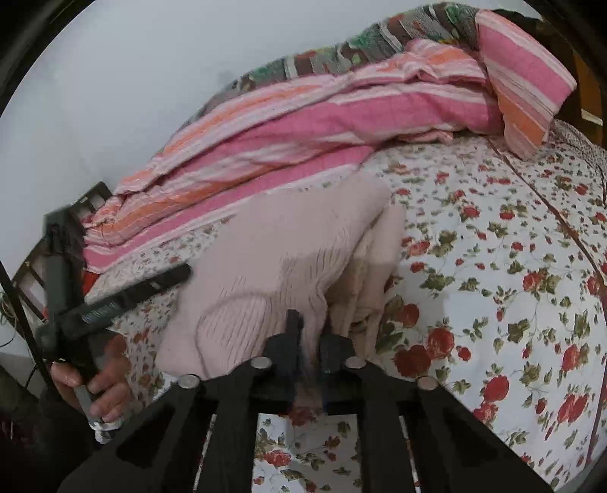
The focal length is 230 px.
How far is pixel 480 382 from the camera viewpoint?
9.9 cm

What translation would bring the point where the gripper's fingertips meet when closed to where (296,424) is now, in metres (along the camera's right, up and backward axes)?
(-0.009, -0.077, -0.002)

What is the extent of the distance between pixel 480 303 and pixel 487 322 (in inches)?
0.62

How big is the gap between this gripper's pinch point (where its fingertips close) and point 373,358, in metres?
0.050

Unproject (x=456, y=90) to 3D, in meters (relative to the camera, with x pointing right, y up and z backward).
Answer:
(0.287, 0.324, -0.293)

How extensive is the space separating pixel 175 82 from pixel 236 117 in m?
0.446

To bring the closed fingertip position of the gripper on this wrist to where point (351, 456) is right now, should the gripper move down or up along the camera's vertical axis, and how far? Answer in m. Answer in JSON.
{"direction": "down", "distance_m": 0.088}

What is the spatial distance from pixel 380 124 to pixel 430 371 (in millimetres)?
410

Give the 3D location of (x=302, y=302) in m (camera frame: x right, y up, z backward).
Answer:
(-0.003, -0.024, -0.126)

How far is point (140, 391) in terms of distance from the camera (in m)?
0.192

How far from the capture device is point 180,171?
50.2 cm

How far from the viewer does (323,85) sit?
38.3cm

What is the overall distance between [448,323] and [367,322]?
57mm

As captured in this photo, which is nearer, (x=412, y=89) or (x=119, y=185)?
(x=412, y=89)

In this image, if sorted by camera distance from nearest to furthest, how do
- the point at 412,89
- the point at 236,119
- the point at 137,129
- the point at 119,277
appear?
the point at 412,89
the point at 236,119
the point at 119,277
the point at 137,129

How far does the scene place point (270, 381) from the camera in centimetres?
7.4

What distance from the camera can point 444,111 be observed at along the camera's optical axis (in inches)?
12.70

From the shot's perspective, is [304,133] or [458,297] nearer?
[458,297]

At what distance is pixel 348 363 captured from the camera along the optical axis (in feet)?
0.258

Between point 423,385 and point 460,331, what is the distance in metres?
0.086

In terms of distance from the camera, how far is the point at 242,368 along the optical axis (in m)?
0.076

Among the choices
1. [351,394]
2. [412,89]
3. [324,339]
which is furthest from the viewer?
[412,89]

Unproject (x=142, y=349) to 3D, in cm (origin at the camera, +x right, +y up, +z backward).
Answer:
(-22.5, -12.3, -24.0)

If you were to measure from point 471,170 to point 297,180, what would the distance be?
12.15 inches

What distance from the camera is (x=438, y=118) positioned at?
1.110ft

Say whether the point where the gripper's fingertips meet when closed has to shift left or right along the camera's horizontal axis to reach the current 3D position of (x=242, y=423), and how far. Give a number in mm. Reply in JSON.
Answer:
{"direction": "left", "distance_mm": 19}
